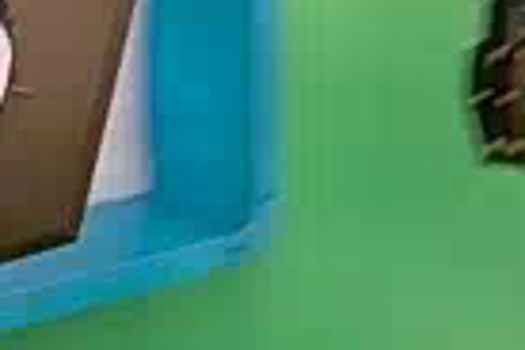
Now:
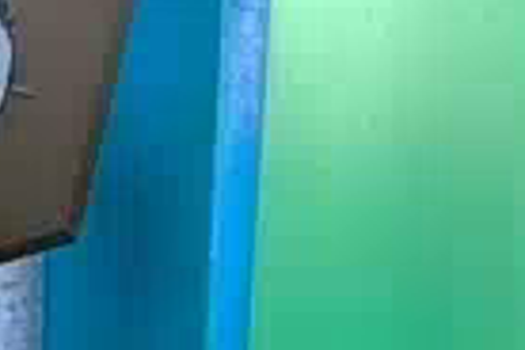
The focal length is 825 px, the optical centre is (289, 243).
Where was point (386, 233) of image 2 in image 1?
out of view
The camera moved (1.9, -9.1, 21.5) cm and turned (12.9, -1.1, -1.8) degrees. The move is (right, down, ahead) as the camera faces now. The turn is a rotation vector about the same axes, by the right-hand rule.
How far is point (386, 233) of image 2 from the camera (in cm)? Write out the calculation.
In image 1: out of view, so can't triangulate
Depth ≈ 47.5 cm
